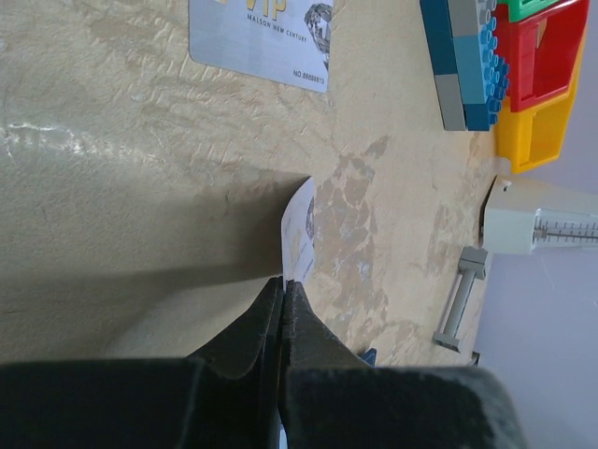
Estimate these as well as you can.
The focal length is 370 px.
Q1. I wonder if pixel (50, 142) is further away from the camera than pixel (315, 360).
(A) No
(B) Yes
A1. B

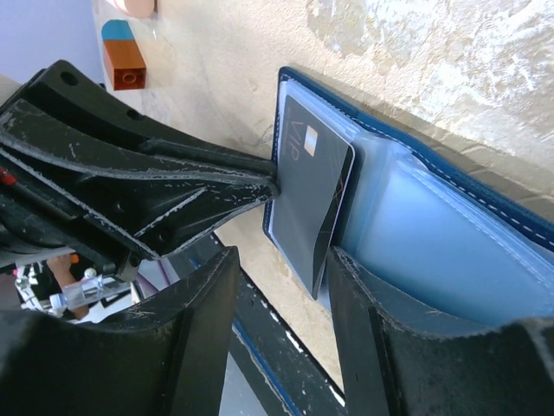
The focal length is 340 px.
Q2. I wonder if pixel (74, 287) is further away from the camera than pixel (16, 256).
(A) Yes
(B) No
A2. A

